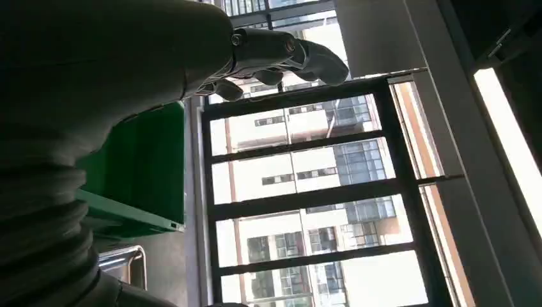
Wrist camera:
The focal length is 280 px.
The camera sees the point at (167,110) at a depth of 63.5 centimeters.
